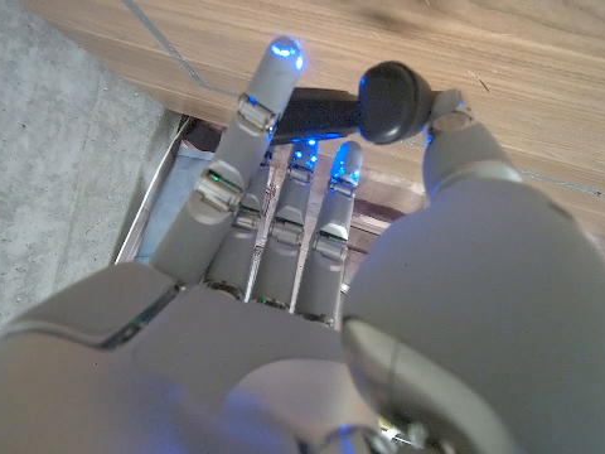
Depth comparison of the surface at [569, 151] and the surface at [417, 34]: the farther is the surface at [569, 151].
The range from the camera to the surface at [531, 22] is 189 mm.
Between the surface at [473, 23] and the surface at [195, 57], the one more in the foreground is the surface at [473, 23].
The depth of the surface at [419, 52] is 246 mm.
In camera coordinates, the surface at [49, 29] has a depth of 437 mm.
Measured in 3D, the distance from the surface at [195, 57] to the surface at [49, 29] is 265 mm.
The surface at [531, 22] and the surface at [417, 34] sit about 71 mm from each other.
